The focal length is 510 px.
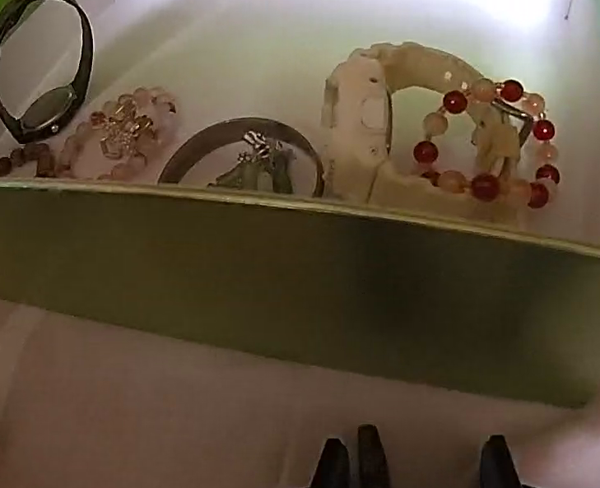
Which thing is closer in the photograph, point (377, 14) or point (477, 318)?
point (477, 318)

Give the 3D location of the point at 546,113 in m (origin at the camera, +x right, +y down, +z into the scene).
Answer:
(0.093, -0.054, 0.179)

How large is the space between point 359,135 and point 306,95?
0.072m

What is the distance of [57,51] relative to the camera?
255 mm

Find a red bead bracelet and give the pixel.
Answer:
(493, 142)

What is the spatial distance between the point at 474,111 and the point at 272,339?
9.5 centimetres

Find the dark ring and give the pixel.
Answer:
(374, 467)

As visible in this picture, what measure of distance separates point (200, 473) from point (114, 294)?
0.173ft

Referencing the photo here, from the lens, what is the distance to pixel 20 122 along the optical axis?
21.8 cm

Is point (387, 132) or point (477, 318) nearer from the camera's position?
point (477, 318)

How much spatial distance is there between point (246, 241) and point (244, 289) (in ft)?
0.065

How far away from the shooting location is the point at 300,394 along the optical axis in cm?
13.3

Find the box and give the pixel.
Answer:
(304, 282)

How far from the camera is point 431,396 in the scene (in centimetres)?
12.6

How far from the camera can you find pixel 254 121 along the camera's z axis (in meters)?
0.190

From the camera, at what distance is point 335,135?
139 mm

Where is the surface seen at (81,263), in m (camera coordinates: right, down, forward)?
(-0.054, 0.003, 0.117)

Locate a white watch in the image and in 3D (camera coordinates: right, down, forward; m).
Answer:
[365, 118], at (0.017, -0.034, 0.135)

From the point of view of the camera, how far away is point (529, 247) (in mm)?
67

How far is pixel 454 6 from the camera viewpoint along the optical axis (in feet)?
0.748

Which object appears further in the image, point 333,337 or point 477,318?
point 333,337
